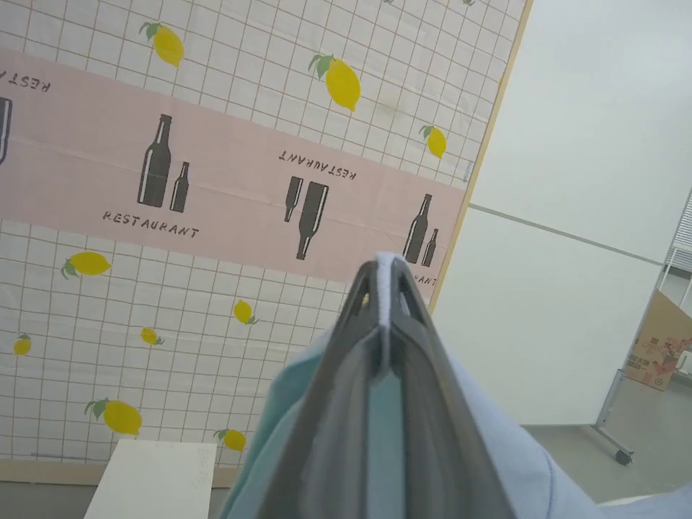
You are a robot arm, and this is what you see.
Along the camera's viewing axis, the spot at pixel [460, 65] is 74.9 cm out.
Along the camera's viewing axis, the spot at pixel [201, 42] is 62.6 cm out.
Along the camera's viewing axis, the spot at pixel [266, 28] is 64.3 cm out.
Along the camera's viewing axis, the spot at pixel [595, 101] is 108.5 cm out.
Along the camera's viewing axis, the spot at pixel [57, 20] is 56.8 cm out.
